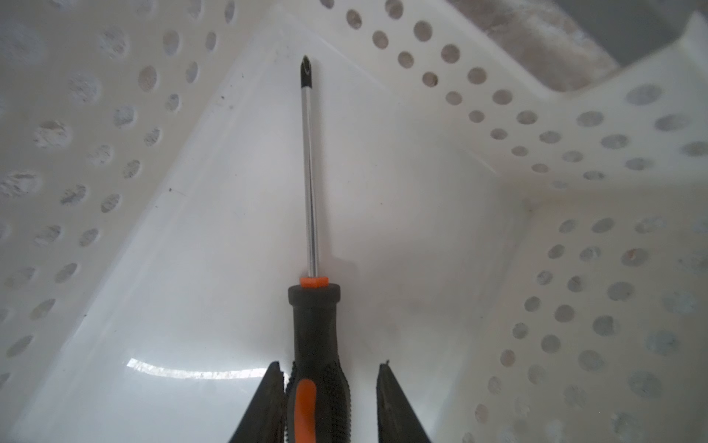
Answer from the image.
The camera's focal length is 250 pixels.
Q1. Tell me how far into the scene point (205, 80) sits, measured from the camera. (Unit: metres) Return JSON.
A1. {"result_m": 0.112}

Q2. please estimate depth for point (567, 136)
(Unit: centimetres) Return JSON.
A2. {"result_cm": 9.7}

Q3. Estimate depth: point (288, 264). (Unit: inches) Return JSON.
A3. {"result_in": 5.1}

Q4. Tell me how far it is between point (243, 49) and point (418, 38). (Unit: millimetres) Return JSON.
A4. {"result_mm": 84}

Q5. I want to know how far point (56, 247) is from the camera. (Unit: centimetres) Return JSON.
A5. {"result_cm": 8.9}

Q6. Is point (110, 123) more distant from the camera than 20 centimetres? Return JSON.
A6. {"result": false}

